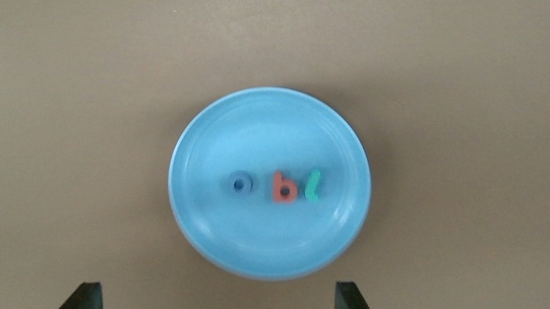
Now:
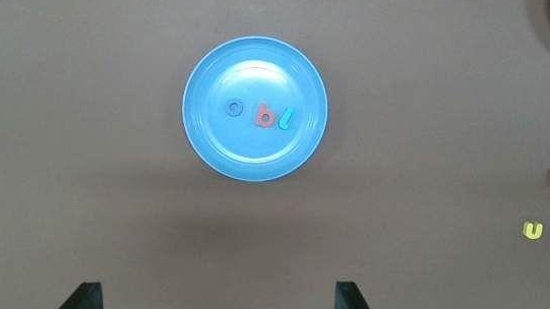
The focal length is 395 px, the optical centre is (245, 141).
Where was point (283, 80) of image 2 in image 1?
[299, 134]
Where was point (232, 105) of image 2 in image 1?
[237, 181]
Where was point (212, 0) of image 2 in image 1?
[179, 47]
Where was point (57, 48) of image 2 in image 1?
[1, 151]
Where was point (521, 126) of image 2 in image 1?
out of view
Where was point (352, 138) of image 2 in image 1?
[411, 193]
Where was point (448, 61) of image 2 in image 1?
[542, 58]
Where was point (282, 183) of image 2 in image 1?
[324, 266]
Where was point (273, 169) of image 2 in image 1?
[309, 255]
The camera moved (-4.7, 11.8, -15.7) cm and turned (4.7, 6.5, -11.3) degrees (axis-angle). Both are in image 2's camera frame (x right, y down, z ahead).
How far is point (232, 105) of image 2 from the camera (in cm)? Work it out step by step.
Match in image 1: (237, 181)
Lens distortion: small
Without the rotation = (237, 181) rotated by (-4.7, -6.5, 11.3) degrees = (181, 208)
Disparity in y = 208 - 105 = 103 px
Pixels from centre = 208 - 141 = 67 px
Depth = (focal length × move down - pixels from centre × move ahead) / disparity = (395 × 11.8 - 67 × (-15.7)) / 103 = (4661 - (-1051.9)) / 103 = 5712.9 / 103 = 55.5 cm
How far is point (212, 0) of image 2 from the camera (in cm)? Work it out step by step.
Match in image 1: (179, 47)
Lens distortion: small
Without the rotation = (179, 47) rotated by (-4.7, -6.5, 11.3) degrees = (151, 63)
Disparity in y = 63 - 0 = 63 px
Pixels from centre = 63 - 141 = -78 px
Depth = (focal length × move down - pixels from centre × move ahead) / disparity = (395 × 11.8 - (-78) × (-15.7)) / 63 = (4661 - 1224.6) / 63 = 3436.4 / 63 = 54.5 cm
